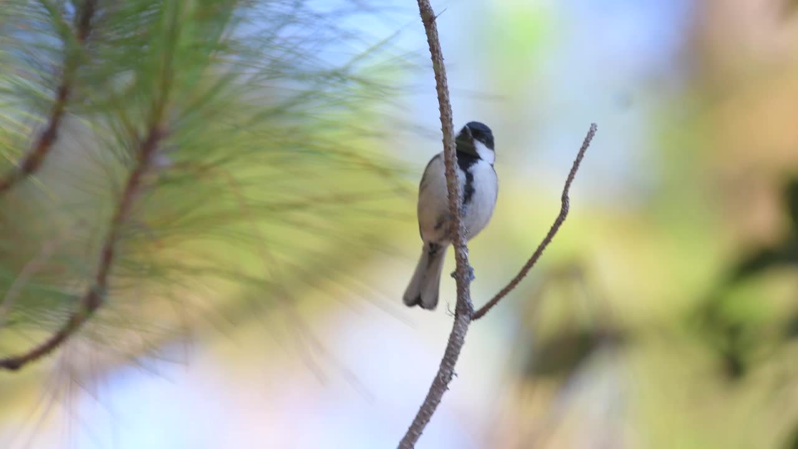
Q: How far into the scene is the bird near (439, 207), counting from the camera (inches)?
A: 29.7
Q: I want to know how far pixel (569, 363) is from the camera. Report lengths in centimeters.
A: 88.9
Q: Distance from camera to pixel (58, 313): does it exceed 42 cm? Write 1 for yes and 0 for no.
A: 1
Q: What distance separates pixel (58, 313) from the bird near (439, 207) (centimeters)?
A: 27.3
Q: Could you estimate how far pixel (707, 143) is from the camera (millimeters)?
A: 953
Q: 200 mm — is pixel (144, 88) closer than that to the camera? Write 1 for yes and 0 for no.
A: 0
